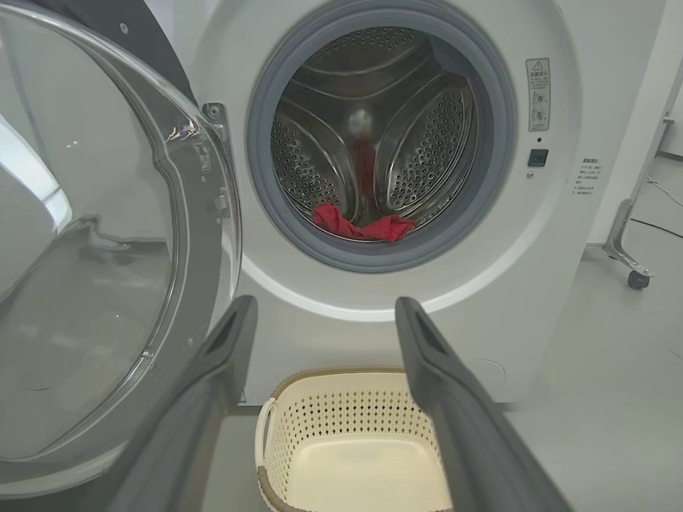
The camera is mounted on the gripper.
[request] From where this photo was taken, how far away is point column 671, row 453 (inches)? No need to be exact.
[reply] 21
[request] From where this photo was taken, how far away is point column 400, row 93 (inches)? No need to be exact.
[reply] 25
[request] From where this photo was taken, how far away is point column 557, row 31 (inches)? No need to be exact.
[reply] 13
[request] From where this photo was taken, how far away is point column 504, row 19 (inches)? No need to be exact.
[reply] 13
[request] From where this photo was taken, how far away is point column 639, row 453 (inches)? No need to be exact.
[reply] 21
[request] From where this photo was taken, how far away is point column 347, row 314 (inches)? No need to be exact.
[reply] 20
